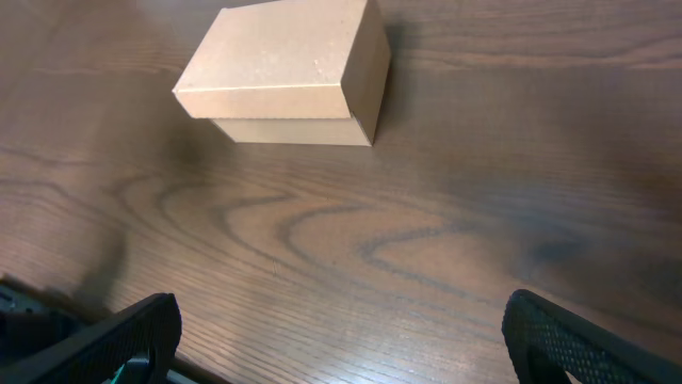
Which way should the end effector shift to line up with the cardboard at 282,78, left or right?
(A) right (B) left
B
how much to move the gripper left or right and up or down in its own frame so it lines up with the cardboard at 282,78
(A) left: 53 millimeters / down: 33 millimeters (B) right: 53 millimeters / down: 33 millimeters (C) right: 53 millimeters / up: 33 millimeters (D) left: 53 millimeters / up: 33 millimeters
D
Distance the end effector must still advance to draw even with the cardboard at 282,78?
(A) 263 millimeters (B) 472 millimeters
A
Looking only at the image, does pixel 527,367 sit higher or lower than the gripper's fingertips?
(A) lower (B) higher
A
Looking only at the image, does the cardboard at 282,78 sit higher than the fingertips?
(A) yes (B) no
A
